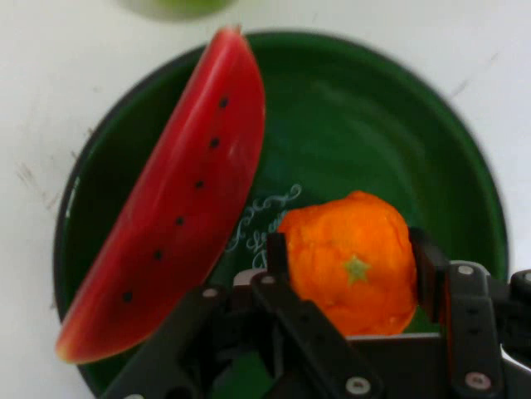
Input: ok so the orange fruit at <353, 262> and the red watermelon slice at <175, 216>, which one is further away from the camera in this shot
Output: The red watermelon slice, I'd say.
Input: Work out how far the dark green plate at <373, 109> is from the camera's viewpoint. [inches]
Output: Estimated at 10.1 inches.
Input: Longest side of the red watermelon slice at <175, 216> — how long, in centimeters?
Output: I make the red watermelon slice at <175, 216> about 14.0 centimeters.
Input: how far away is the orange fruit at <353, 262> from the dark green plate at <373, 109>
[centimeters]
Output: My estimate is 11.1 centimeters.
